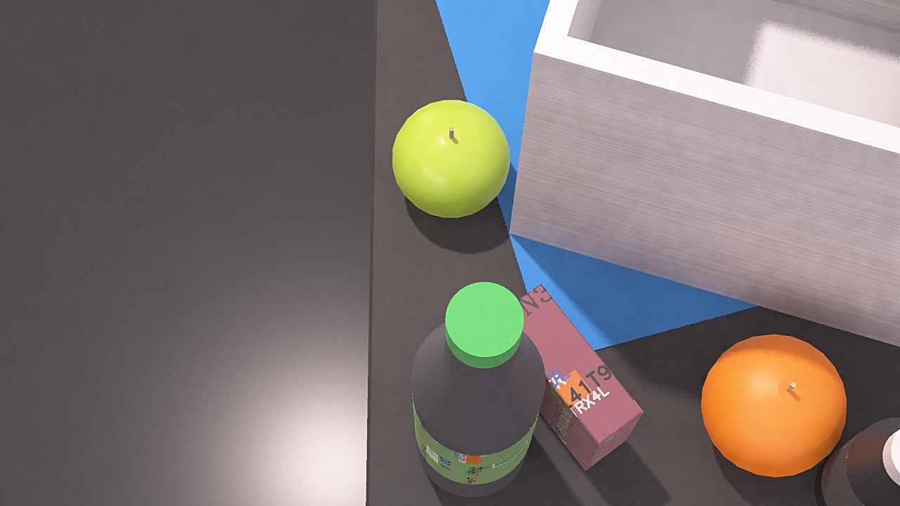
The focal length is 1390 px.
- I need the depth offset of the spot at column 34, row 80 relative to the bottle at pixel column 477, row 393, please.
- 110.4 cm
- What distance is the spot at column 508, row 478 from the camera at?
- 72.5 cm
- By what amount is the spot at column 100, row 458 deeper than the spot at column 593, row 36?
- 70.3 cm
